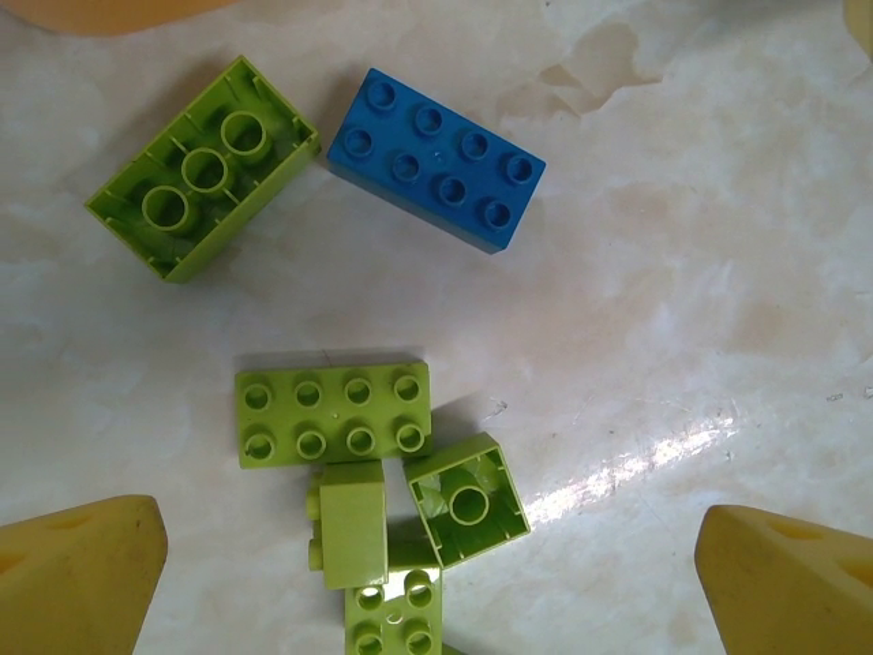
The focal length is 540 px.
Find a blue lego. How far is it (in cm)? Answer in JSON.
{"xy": [413, 153], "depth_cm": 16.4}
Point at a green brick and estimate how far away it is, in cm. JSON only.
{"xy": [228, 153], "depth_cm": 16.2}
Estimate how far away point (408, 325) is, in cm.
18.8
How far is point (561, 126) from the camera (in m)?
0.192
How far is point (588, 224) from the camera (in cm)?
19.5
